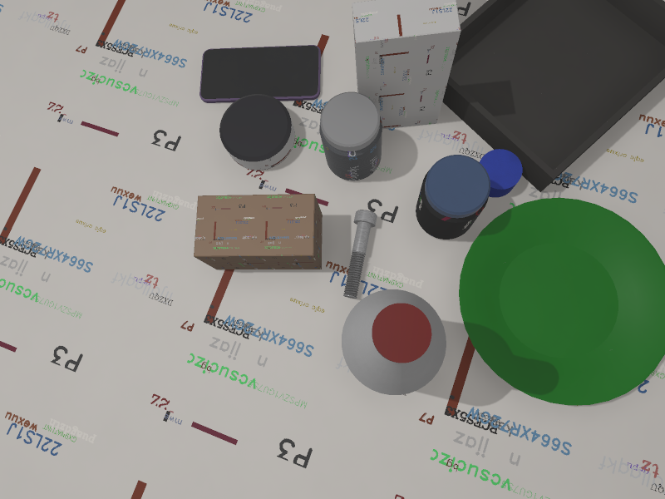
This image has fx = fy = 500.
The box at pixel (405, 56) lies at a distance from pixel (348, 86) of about 166 millimetres.
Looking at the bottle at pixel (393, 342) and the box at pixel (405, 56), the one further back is the box.
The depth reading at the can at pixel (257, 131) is 575 millimetres.
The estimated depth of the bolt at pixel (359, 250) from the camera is 550 millimetres.
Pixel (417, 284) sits 557 millimetres from the camera.
